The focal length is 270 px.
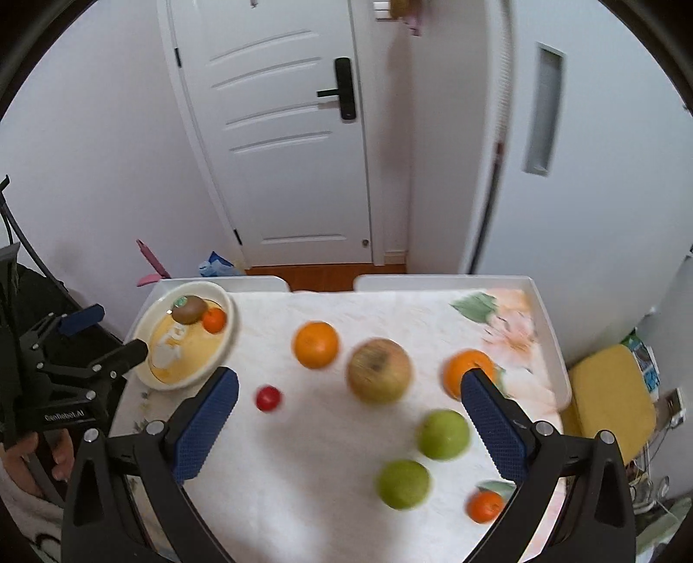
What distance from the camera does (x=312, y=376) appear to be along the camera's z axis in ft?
1.037

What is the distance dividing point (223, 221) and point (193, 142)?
1.583 feet

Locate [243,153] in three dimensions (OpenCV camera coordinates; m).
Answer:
(-0.475, -0.649, 1.029)

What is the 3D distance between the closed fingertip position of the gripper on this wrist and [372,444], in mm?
177

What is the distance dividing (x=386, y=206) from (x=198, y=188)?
3.056 ft

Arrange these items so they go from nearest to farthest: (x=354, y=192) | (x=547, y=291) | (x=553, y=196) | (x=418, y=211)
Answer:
(x=553, y=196) → (x=547, y=291) → (x=418, y=211) → (x=354, y=192)

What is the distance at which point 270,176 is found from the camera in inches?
44.29

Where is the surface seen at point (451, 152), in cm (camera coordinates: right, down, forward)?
(19.7, -27.3, 42.6)

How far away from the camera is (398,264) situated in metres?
1.481

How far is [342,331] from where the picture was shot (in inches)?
13.96

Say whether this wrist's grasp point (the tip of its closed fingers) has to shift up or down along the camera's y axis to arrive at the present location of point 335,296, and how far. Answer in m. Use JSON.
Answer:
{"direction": "up", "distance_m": 0.036}

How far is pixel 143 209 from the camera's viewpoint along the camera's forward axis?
0.757m

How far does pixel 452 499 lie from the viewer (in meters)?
0.198

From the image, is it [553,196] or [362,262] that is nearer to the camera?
[553,196]

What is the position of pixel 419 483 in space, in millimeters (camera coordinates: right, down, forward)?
(64, 166, 187)

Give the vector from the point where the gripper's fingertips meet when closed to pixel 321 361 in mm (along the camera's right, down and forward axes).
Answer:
(-31, 40, 172)

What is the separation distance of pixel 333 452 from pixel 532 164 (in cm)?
44.8

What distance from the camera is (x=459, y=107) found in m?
0.326

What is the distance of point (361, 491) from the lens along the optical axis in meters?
0.219

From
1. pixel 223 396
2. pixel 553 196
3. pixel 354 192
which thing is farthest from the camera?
pixel 354 192

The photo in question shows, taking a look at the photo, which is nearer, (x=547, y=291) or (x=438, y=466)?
(x=438, y=466)

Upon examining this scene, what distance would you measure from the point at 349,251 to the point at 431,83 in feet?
3.440

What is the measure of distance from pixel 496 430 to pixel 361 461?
0.217 meters

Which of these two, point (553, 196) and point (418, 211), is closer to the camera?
point (553, 196)

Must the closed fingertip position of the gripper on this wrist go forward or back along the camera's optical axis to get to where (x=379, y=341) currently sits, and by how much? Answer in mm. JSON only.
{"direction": "forward", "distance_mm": 143}

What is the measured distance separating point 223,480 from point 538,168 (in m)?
0.576

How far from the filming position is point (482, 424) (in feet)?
0.269
